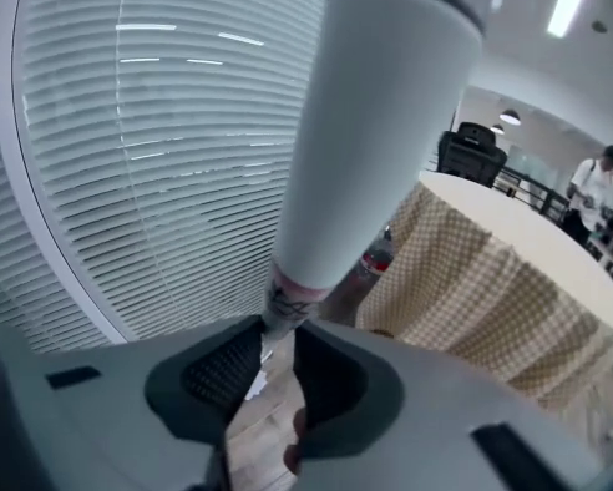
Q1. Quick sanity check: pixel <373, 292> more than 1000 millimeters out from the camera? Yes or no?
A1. No

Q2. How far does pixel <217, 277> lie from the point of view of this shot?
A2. The depth is 481 millimeters.

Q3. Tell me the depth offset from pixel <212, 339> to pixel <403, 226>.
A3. Pixel <403, 226> is farther by 549 millimeters.

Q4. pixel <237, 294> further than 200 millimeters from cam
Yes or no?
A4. Yes

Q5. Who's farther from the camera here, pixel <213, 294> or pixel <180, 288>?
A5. Pixel <213, 294>, I'd say.

